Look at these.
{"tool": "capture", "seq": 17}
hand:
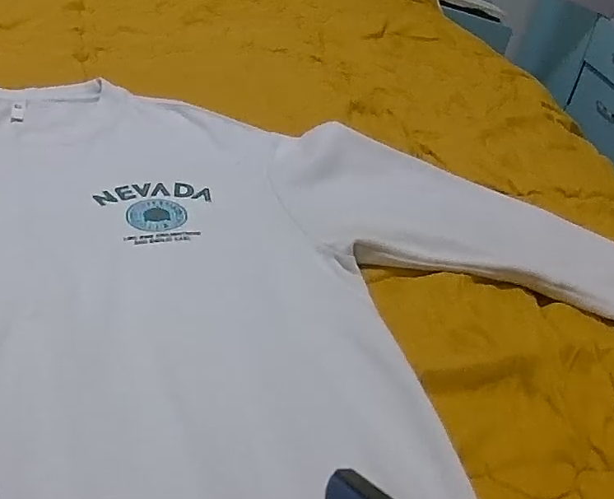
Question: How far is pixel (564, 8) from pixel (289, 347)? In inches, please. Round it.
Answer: That's roughly 87 inches.

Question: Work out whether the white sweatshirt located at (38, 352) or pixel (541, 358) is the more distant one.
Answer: Pixel (541, 358) is the more distant one.

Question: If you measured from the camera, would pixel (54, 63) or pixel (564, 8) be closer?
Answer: I'd say pixel (54, 63).

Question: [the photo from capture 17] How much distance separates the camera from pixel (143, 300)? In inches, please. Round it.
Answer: I'd say 15 inches.

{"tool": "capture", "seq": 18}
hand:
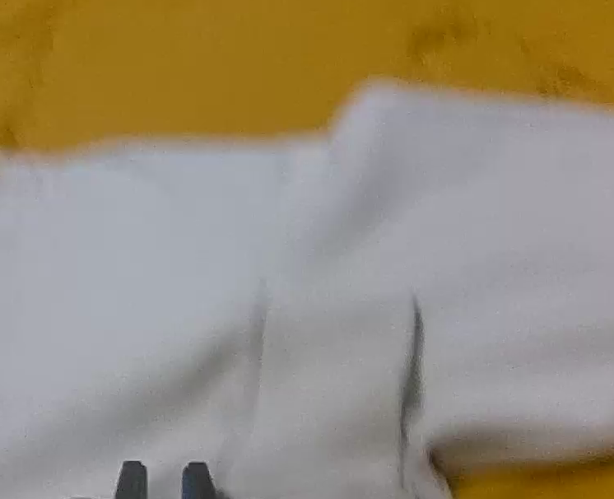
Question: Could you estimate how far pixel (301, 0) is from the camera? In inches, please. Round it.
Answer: Roughly 20 inches from the viewpoint.

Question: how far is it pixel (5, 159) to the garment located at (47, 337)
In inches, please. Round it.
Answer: About 8 inches apart.

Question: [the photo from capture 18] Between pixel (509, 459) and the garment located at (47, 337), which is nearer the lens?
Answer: Pixel (509, 459) is closer to the camera.

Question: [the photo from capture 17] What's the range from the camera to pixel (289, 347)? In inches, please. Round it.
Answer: Estimated at 15 inches.

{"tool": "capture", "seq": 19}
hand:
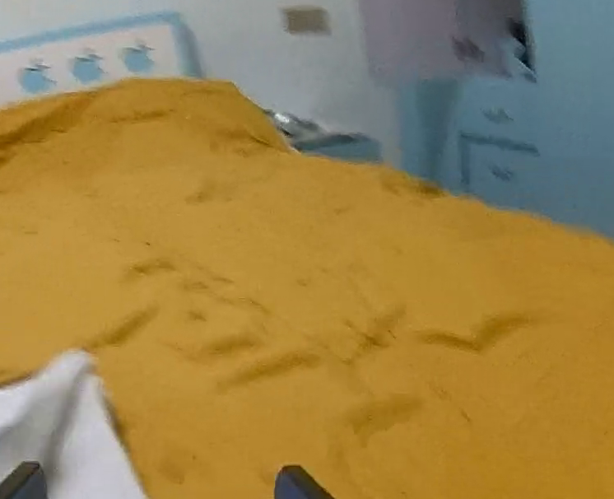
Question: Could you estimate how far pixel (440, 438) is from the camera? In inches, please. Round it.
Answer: Estimated at 14 inches.

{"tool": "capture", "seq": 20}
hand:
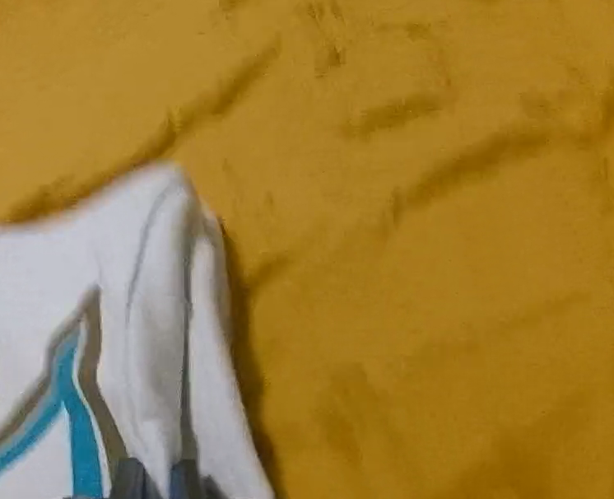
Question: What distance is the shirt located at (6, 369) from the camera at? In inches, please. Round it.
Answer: That's 7 inches.

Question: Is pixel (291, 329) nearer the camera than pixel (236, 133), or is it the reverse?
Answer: Pretty sure it's pixel (291, 329).

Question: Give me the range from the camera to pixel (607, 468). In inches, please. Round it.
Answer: Its depth is about 6 inches.

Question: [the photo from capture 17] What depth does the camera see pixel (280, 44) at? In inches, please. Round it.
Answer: The depth is 33 inches.

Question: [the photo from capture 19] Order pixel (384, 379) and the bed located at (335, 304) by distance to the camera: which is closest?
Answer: Pixel (384, 379) is in front.

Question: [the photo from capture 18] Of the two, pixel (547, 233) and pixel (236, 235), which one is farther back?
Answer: Pixel (236, 235) is more distant.

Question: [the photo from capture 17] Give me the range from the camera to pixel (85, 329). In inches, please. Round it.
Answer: The camera is 14 inches from pixel (85, 329).

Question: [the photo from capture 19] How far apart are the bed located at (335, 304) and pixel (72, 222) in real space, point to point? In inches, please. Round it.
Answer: roughly 24 inches

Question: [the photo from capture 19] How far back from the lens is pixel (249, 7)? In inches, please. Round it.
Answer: 85 inches from the camera.

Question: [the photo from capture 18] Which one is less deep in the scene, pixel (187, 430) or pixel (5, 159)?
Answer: Going with pixel (187, 430).

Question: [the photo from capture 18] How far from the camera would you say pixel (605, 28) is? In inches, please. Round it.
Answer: Roughly 14 inches from the viewpoint.

